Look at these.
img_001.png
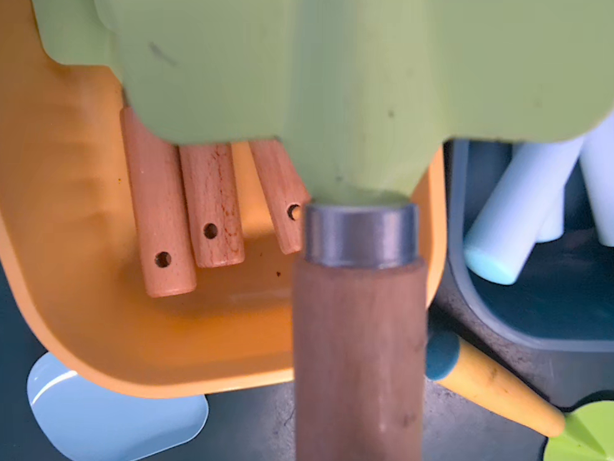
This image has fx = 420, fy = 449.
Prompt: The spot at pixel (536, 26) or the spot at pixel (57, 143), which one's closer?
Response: the spot at pixel (536, 26)

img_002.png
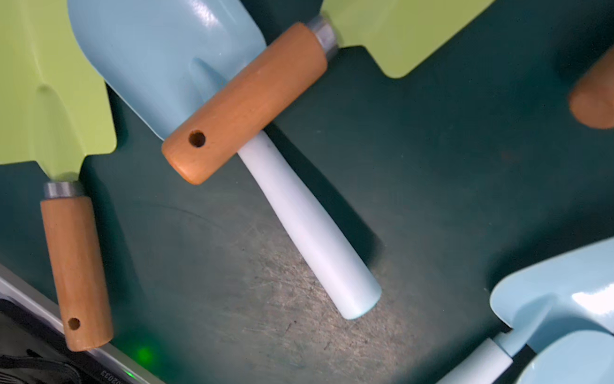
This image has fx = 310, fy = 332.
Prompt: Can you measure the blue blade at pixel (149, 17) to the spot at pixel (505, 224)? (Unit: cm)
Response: 20 centimeters

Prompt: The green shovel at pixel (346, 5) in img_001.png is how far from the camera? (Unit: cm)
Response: 6 centimeters

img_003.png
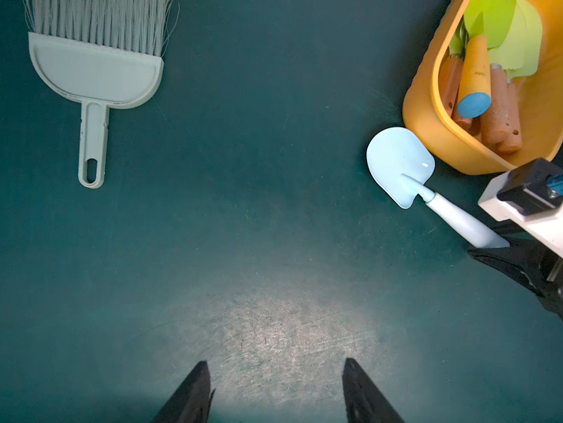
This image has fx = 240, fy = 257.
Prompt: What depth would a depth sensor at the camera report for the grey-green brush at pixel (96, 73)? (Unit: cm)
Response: 24 centimeters

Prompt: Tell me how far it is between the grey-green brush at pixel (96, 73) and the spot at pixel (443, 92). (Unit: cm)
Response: 38 centimeters

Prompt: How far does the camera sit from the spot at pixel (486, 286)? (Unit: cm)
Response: 32 centimeters

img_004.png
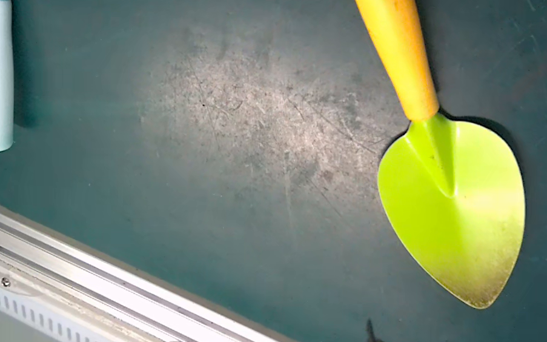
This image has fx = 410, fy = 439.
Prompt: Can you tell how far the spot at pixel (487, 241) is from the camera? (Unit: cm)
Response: 23 centimeters

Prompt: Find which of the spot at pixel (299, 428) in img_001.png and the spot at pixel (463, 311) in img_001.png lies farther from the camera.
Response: the spot at pixel (463, 311) in img_001.png

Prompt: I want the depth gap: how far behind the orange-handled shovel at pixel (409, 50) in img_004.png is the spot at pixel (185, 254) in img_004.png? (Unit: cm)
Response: 14 centimeters

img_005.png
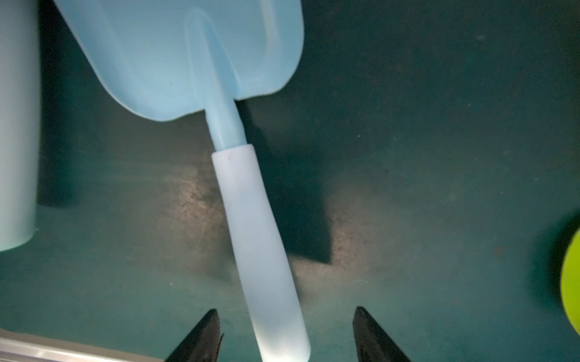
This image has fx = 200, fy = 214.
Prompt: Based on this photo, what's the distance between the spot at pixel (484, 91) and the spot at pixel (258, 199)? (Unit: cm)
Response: 11 centimeters

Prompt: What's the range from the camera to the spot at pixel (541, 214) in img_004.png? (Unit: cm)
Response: 23 centimeters

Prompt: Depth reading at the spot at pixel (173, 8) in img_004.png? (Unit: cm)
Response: 23 centimeters

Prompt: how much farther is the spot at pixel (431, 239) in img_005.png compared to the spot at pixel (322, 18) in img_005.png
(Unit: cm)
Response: 4 centimeters

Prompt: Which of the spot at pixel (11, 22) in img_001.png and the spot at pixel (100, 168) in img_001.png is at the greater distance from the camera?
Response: the spot at pixel (100, 168) in img_001.png

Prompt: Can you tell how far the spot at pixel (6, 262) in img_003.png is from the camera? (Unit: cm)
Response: 23 centimeters

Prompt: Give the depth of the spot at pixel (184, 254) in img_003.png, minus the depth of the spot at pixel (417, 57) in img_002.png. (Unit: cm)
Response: 11 centimeters

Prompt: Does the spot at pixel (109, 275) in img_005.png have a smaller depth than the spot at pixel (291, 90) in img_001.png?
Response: no

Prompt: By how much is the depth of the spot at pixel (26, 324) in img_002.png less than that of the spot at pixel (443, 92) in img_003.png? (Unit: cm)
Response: 7 centimeters

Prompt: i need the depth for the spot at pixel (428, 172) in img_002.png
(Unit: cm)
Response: 17 centimeters

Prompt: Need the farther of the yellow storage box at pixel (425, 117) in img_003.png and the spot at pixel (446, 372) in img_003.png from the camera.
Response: the spot at pixel (446, 372) in img_003.png

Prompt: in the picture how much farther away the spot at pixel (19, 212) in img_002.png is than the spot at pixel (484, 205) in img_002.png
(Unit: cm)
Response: 4 centimeters

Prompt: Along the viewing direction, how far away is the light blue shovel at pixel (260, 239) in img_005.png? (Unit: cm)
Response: 9 centimeters

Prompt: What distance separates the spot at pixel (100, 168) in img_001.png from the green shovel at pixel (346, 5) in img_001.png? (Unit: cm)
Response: 19 centimeters

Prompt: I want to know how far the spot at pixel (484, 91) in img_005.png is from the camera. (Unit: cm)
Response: 9 centimeters

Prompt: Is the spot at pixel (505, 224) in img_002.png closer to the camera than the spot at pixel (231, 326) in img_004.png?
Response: yes

